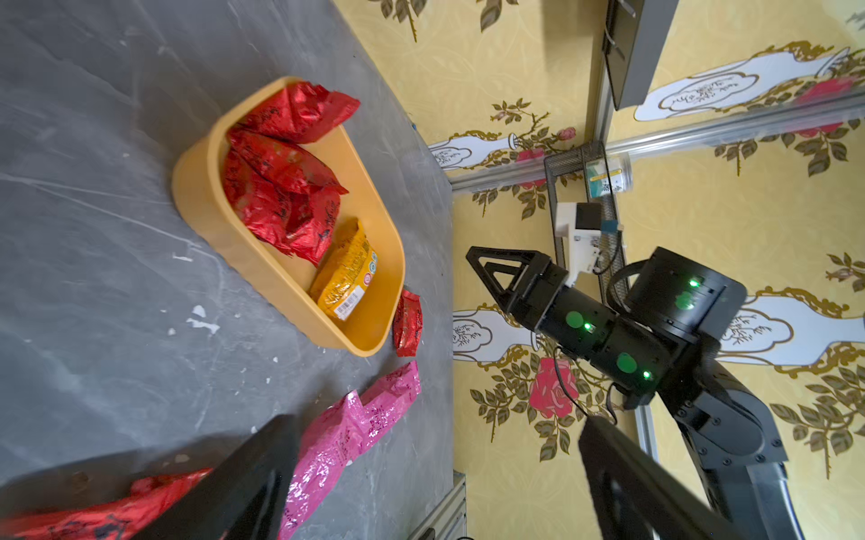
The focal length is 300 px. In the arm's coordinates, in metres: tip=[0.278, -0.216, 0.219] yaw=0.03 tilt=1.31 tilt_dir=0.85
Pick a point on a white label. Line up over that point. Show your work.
White label: at (343, 310)
Where the gripper would land: (82, 403)
Offset right in the picture ≈ 0.187 m
Offset up in the picture ≈ 0.076 m
Picture right, in the arm's axes = (cos(yaw), sin(yaw)) = (cos(0.03), sin(0.03)) = (1.000, 0.030)
Picture up, in the arm's axes = (-sin(yaw), cos(yaw)) = (-0.030, 1.000)
Move = offset right * picture right + offset up * picture up = 0.187 * (1.000, 0.030) + 0.076 * (-0.030, 1.000) = (0.185, 0.082) m
Goal = tip + move = (0.278, -0.216) + (0.185, 0.082) = (0.463, -0.134) m
Length of the move = sqrt(0.185^2 + 0.082^2) = 0.202 m
Lined up before the move (within 0.02 m)? 0.202 >= 0.02, so no
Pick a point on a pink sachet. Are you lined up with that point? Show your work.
Pink sachet: at (356, 422)
Where the gripper would land: (82, 403)
Offset right in the picture ≈ 0.207 m
Offset up in the picture ≈ -0.036 m
Picture right, in the arm's axes = (cos(yaw), sin(yaw)) = (cos(0.03), sin(0.03)) = (1.000, 0.030)
Picture up, in the arm's axes = (-sin(yaw), cos(yaw)) = (-0.030, 1.000)
Move = offset right * picture right + offset up * picture up = 0.207 * (1.000, 0.030) + (-0.036) * (-0.030, 1.000) = (0.208, -0.030) m
Goal = tip + move = (0.278, -0.216) + (0.208, -0.030) = (0.486, -0.246) m
Length of the move = sqrt(0.208^2 + (-0.030)^2) = 0.210 m
Lined up (within 0.02 m)? 0.210 >= 0.02, so no
